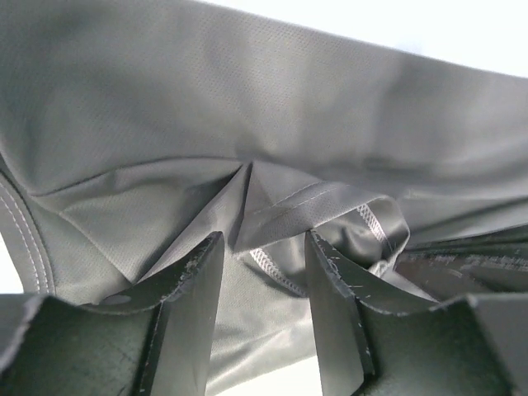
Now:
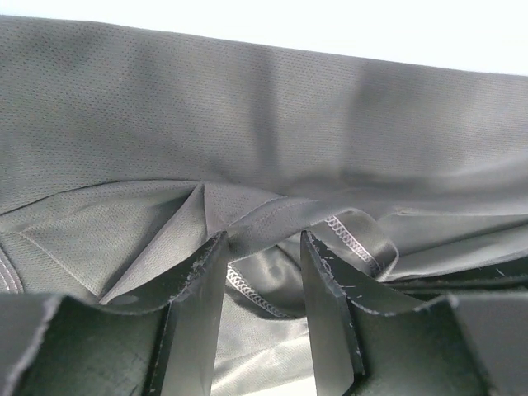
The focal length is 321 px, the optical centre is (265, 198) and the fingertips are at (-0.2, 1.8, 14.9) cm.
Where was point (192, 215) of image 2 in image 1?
[235, 196]
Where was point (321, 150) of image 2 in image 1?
[351, 135]
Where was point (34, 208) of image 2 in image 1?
[81, 186]
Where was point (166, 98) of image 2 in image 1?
[220, 75]
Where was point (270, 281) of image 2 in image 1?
[298, 262]
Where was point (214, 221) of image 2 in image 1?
[256, 202]
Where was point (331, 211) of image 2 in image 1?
[364, 197]
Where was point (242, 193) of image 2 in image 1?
[285, 174]
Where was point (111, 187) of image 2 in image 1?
[161, 164]
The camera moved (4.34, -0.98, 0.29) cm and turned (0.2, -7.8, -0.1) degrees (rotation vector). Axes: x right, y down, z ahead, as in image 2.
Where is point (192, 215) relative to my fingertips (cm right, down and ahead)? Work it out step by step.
Match in image 1: (235, 196)
Lens distortion: small
Corrected for the turn = (235, 196) rotated by (-0.2, 7.8, 0.1) degrees = (279, 197)
Disparity in x = 279 − 192 = 87 px
Pixels from centre = 279 − 265 = 14 px
Depth = (focal length × move right − pixels from centre × move ahead) ÷ disparity = (321 × 4.34 − 14 × 0.29) ÷ 87 = (1393.14 − 4.06) ÷ 87 = 1389.08 ÷ 87 = 16.0 cm
Right of the camera = (x − centre x) × depth ÷ focal length = (192 − 265) × 16.0 ÷ 321 = -3.6 cm
Down from the camera = (y − centre y) × depth ÷ focal length = (215 − 198) × 16.0 ÷ 321 = 0.8 cm
Offset = (right, down, depth) − fingertips = (-3.6, 0.8, 16.0) − (-0.2, 1.8, 14.9) = (-3.4, -1.0, 1.1) cm
Between the fingers? maybe
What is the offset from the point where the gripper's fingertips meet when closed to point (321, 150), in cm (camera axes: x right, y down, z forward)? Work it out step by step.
Match in image 1: (351, 135)
Lens distortion: small
Corrected for the turn = (351, 135) rotated by (-0.2, 7.8, 0.1) degrees = (400, 133)
Disparity in x = 400 − 321 = 79 px
Pixels from centre = 400 − 265 = 135 px
Depth = (focal length × move right − pixels from centre × move ahead) ÷ disparity = (321 × 4.34 − 135 × 0.29) ÷ 79 = (1393.14 − 39.15) ÷ 79 = 1353.99 ÷ 79 = 17.1 cm
Right of the camera = (x − centre x) × depth ÷ focal length = (321 − 265) × 17.1 ÷ 321 = 3.0 cm
Down from the camera = (y − centre y) × depth ÷ focal length = (150 − 198) × 17.1 ÷ 321 = -2.6 cm
Offset = (right, down, depth) − fingertips = (3.0, -2.6, 17.1) − (-0.2, 1.8, 14.9) = (3.2, -4.4, 2.2) cm
Between the fingers? no
